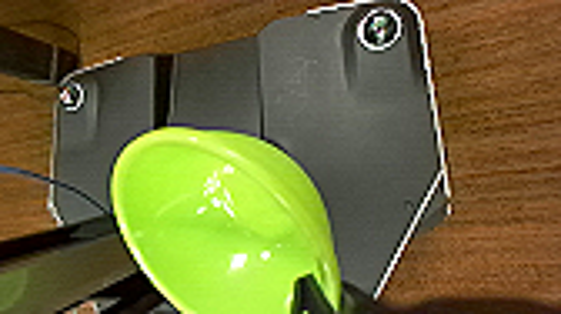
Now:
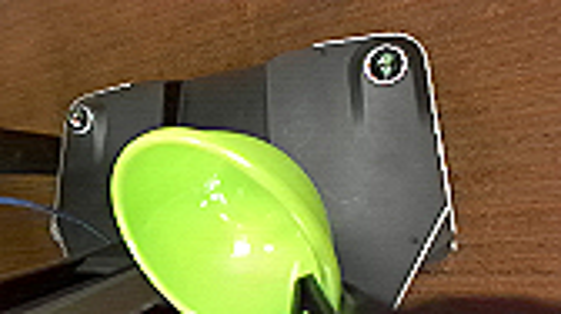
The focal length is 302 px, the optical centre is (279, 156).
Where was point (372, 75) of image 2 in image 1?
[365, 41]
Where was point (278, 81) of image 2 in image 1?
[271, 51]
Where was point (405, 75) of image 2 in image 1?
[399, 39]
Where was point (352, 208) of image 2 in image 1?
[346, 176]
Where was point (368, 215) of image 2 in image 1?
[363, 182]
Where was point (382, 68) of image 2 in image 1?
[375, 34]
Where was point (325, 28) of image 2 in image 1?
out of view
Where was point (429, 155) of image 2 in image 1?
[422, 120]
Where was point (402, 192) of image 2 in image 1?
[396, 158]
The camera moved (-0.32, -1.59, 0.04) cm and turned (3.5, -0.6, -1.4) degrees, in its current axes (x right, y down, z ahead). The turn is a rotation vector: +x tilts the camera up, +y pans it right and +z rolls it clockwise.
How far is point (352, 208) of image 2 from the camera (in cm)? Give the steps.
In image 1: (346, 176)
Lens distortion: small
With the camera's turn undone = (346, 176) rotated by (-3.5, 0.6, 1.4) degrees = (349, 196)
Shift in y = 196 − 208 = -12 px
Pixels from centre = 196 − 156 = 40 px
Depth = (focal length × move down − pixels from centre × move ahead) ÷ shift = (302 × (-1.59) − 40 × 0.04) ÷ (-12) = (-480.18 − 1.6) ÷ (-12) = -481.78 ÷ (-12) = 40.1 cm
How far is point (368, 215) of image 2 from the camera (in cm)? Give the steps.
In image 1: (363, 182)
Lens distortion: small
With the camera's turn undone = (363, 182) rotated by (-3.5, 0.6, 1.4) degrees = (366, 203)
Shift in y = 203 − 215 = -12 px
Pixels from centre = 203 − 156 = 47 px
Depth = (focal length × move down − pixels from centre × move ahead) ÷ shift = (302 × (-1.59) − 47 × 0.04) ÷ (-12) = (-480.18 − 1.88) ÷ (-12) = -482.06 ÷ (-12) = 40.2 cm
